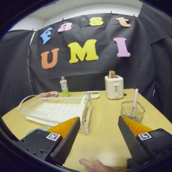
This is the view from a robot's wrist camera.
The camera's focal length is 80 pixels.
Prompt: distance from camera to the cream toaster at pixel 114,86, in m? Just the number.
Response: 0.516

Prompt: Depth to the spot at pixel 156,73, please. In m, please. Just the number.
Response: 0.615

Prompt: Report the point-to-point distance between the spot at pixel 54,68 and the cream toaster at pixel 114,86. In m, please. Just the number.
Response: 0.794

Prompt: Looking at this photo, what's the depth of the pink dish at pixel 50,94, in m? Just the number.
Response: 0.810

Prompt: Give me the depth of the tabletop at pixel 102,141. In m, please. Just the number.
Response: 0.192

Prompt: What distance separates the spot at pixel 67,121 from the camera, in m? Just the number.
Response: 0.119

Prompt: Quick one: the spot at pixel 85,81 nearer the lens than the spot at pixel 116,123?
Response: no

Prompt: Give me the range from the camera to the spot at pixel 57,103. In m, please. Just the number.
Response: 0.570

